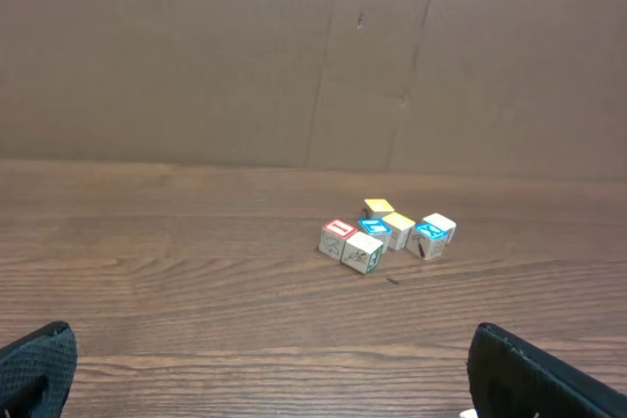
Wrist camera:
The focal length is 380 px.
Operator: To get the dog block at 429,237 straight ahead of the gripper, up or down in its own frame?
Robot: For pointing at the dog block at 429,237, the required vertical shift in the gripper's own frame is down.
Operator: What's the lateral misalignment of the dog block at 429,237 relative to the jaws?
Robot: Around 18.4 cm to the right.
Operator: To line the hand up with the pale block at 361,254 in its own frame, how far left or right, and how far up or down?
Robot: The gripper should go 10.0 cm to the right and 14.3 cm down.
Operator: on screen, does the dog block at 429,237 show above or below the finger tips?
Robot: In the image, the dog block at 429,237 is above the finger tips.
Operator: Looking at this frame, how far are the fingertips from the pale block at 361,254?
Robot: 31.5 cm.
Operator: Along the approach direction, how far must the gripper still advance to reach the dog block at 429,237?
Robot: The dog block at 429,237: 29.7 cm.
